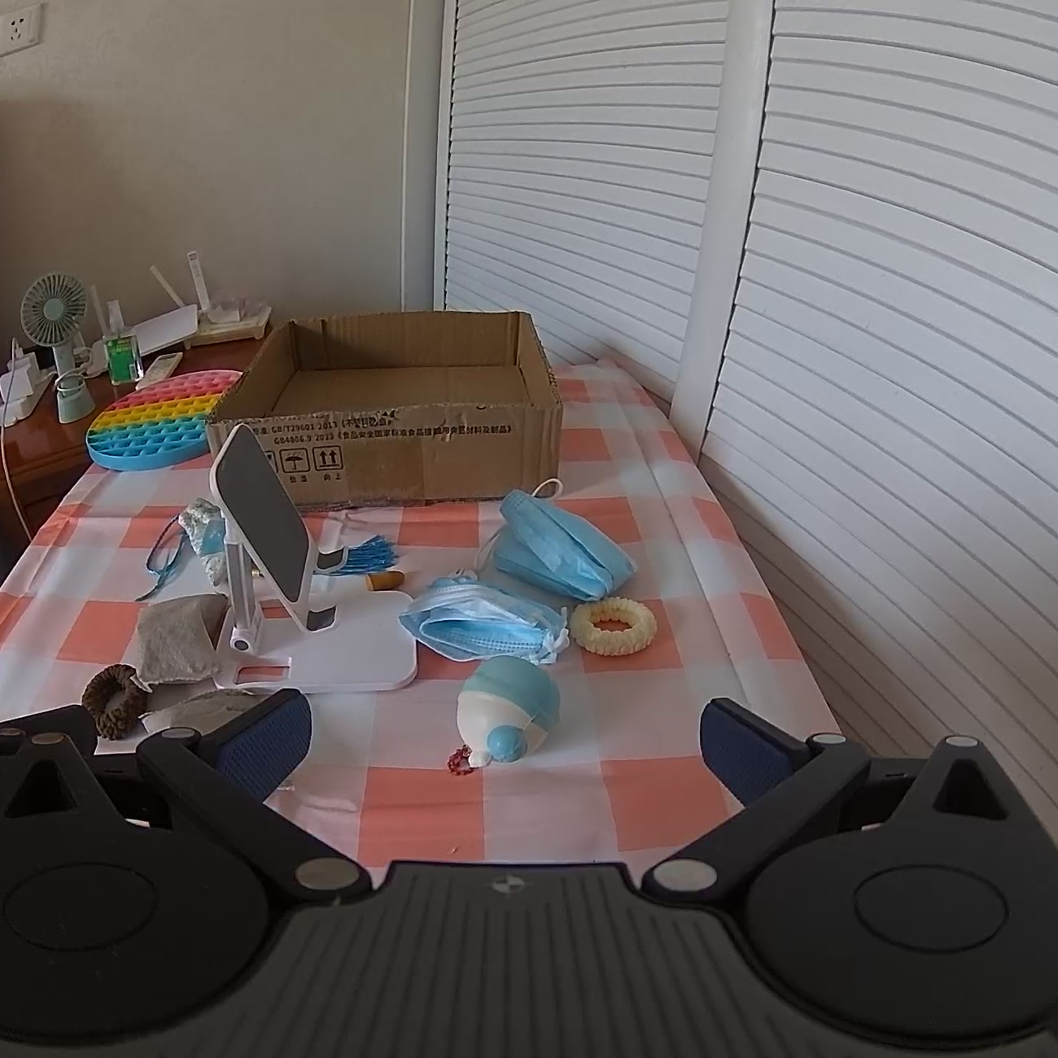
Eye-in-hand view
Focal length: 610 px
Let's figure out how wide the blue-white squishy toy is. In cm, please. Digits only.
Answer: 4.6
